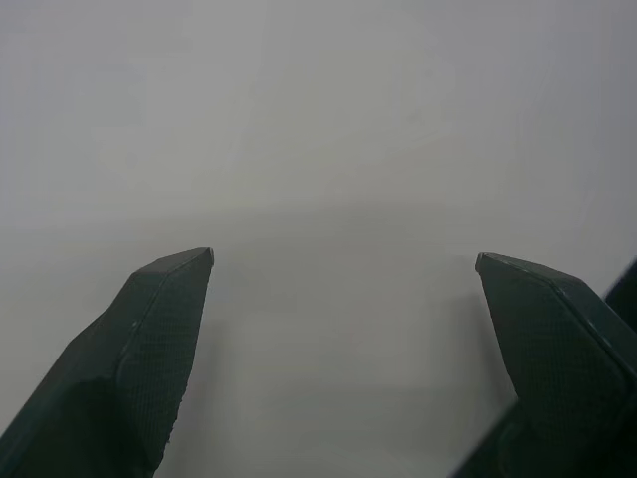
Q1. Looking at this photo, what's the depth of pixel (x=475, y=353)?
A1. ~9.6 cm

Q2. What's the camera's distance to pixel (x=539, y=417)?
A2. ~7.0 cm

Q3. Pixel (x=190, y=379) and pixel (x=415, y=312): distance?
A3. ~5.7 cm

